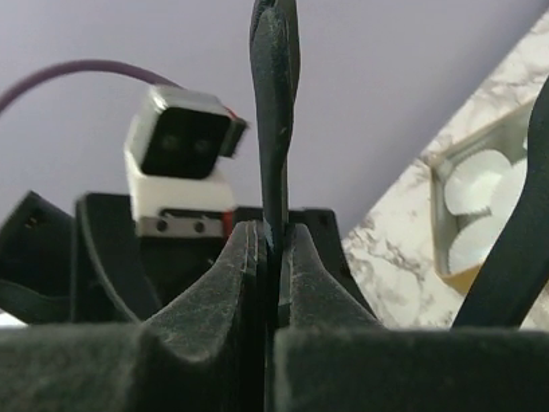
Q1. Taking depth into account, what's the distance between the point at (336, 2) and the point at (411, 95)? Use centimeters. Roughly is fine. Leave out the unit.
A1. 18

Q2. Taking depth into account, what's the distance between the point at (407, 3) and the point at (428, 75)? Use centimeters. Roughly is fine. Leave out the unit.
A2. 11

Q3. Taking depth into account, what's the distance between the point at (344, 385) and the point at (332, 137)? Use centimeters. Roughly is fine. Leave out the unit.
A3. 73

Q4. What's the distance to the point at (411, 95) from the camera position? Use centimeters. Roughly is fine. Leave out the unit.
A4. 75

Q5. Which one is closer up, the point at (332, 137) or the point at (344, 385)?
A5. point at (344, 385)

